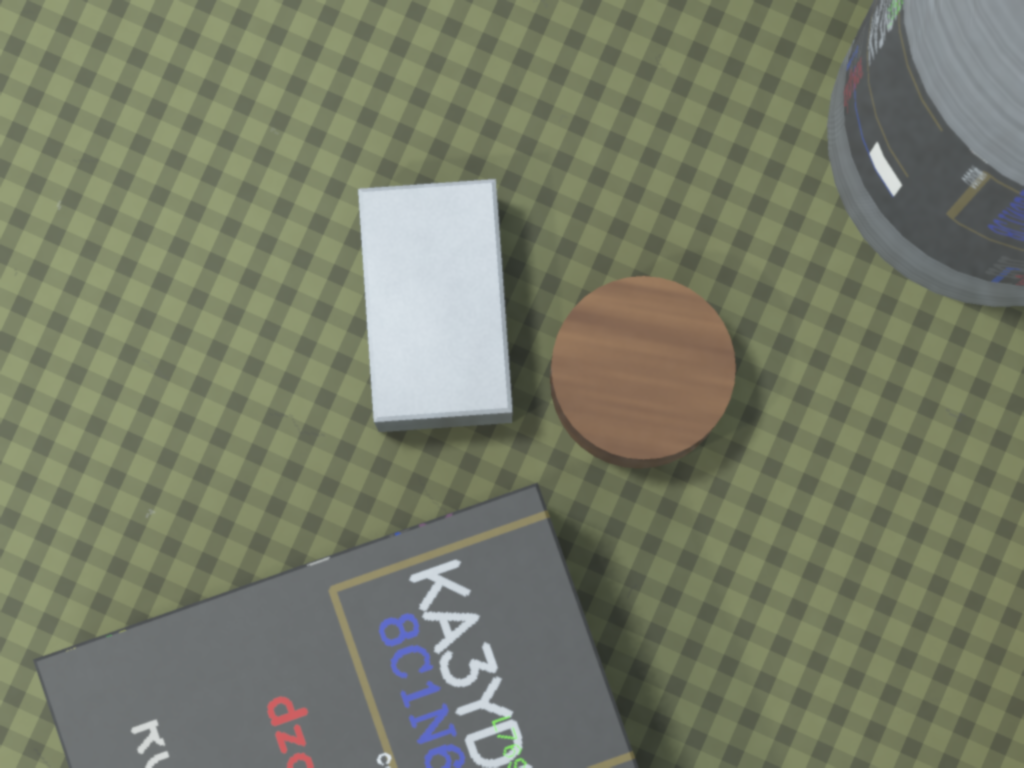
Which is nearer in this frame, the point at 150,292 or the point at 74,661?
the point at 74,661

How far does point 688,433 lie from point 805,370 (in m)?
0.047

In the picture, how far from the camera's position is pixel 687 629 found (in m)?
0.792

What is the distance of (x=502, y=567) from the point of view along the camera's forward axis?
73.2cm

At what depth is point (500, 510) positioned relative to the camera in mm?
733

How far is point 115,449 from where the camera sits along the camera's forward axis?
0.797m

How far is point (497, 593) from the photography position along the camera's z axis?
73.1cm

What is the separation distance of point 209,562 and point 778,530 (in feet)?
0.465

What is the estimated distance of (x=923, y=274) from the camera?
0.786 m

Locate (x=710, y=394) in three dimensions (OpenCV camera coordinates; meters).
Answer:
(0.048, 0.003, 0.769)

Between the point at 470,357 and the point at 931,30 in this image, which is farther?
the point at 470,357

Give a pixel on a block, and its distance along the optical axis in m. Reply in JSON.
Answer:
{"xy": [435, 305], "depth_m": 0.770}

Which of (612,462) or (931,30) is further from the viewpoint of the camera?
(612,462)

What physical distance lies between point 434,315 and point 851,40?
132 mm

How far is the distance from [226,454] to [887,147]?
189mm

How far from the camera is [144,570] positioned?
2.604ft

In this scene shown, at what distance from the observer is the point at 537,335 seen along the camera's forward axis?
0.800 metres

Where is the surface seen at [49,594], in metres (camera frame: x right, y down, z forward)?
(-0.115, 0.052, 0.793)
